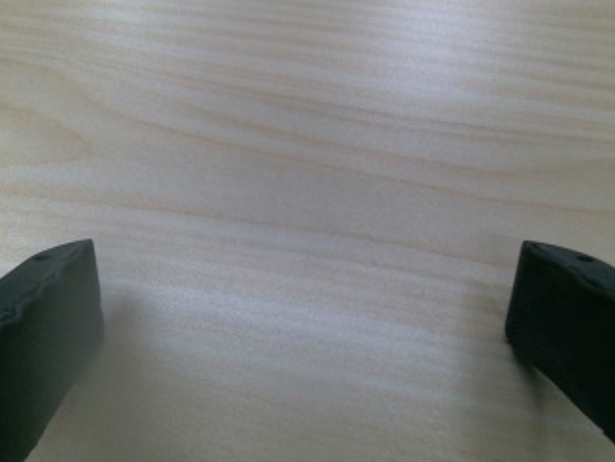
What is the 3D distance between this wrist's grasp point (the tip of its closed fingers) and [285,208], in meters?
0.01

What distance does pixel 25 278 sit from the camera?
0.206ft

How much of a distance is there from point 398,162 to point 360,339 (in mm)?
53

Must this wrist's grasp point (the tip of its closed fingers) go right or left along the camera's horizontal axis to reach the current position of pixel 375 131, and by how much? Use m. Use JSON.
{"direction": "right", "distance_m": 0.022}

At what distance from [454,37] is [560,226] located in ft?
0.24

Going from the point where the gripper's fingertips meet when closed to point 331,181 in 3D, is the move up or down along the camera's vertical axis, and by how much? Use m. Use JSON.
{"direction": "up", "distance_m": 0.020}

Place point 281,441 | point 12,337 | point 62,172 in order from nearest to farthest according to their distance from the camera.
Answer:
point 12,337
point 281,441
point 62,172

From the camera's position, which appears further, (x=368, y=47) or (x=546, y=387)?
(x=368, y=47)

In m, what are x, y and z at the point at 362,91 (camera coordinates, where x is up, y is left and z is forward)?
(0.044, -0.017, 0.134)

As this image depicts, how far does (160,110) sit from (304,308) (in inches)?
2.93

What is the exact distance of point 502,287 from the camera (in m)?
0.11

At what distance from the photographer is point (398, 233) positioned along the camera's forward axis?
0.11 meters

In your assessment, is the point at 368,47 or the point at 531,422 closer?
the point at 531,422

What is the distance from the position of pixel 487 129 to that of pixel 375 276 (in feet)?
0.20

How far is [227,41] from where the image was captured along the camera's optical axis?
139 millimetres

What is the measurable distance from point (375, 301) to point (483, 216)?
1.56 inches

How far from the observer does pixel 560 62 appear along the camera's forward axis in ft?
0.48

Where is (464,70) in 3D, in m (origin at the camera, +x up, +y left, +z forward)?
(0.053, -0.051, 0.142)

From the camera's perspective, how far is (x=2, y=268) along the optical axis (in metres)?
0.10

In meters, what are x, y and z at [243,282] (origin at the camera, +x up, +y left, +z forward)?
(-0.013, 0.016, 0.103)

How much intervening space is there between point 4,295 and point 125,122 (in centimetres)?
7.7

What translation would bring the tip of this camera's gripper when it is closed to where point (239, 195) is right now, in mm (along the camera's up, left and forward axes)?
(16, 16, 1)

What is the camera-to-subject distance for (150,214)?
0.11m

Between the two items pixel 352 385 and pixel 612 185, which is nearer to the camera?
pixel 352 385

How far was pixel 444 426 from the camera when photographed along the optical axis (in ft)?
0.31

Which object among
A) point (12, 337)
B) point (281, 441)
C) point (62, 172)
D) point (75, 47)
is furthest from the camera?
point (75, 47)

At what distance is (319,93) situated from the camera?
0.433 feet
